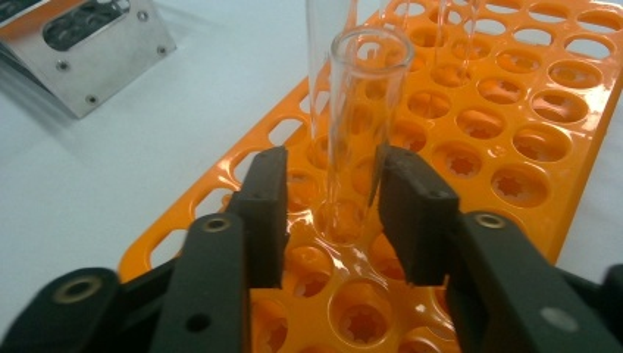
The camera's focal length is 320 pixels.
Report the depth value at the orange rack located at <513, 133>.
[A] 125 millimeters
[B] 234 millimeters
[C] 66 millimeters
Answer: [A] 125 millimeters
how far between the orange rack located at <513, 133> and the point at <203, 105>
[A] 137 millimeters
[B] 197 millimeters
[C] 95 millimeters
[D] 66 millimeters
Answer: [B] 197 millimeters
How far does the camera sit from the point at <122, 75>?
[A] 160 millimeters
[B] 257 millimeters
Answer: [B] 257 millimeters
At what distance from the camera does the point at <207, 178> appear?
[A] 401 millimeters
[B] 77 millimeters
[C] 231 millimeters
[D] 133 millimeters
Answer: [D] 133 millimeters
